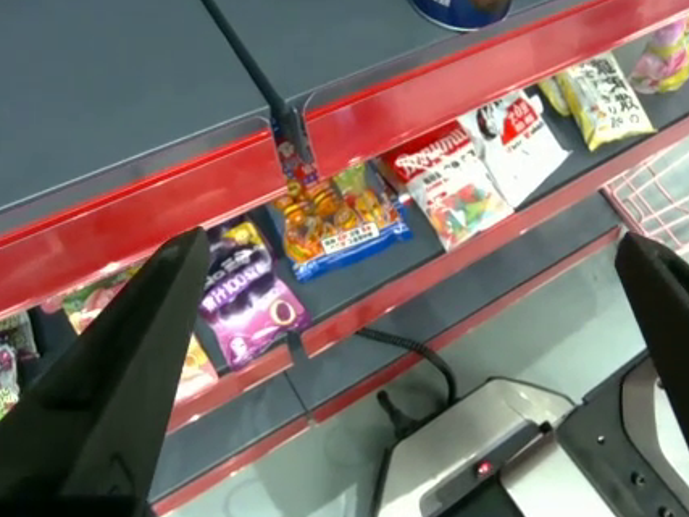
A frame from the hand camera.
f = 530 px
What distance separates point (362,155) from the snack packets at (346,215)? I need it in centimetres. 38.6 centimetres
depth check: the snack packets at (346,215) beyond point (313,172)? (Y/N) Y
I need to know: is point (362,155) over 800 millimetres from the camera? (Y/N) N
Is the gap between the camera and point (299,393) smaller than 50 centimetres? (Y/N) N
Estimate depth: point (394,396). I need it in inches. 45.7 inches
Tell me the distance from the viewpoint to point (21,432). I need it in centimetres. 7.6 centimetres
